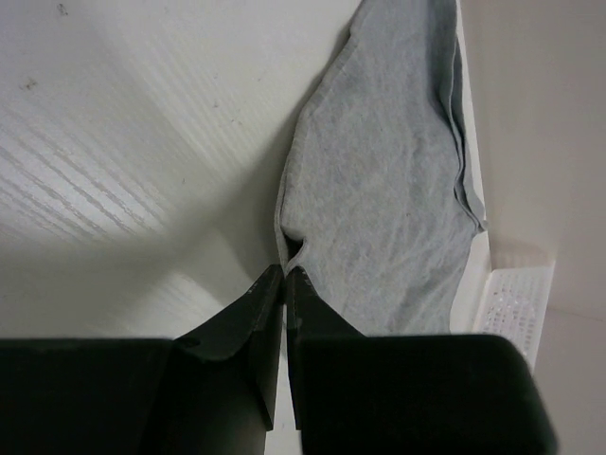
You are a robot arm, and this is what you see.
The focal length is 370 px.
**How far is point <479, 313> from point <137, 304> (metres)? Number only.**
0.715

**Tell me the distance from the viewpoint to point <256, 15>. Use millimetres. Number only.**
164

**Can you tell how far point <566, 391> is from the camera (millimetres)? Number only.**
764

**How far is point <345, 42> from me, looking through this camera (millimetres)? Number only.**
222

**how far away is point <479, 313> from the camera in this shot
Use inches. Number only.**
27.9

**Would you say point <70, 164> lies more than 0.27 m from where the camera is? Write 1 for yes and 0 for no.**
0

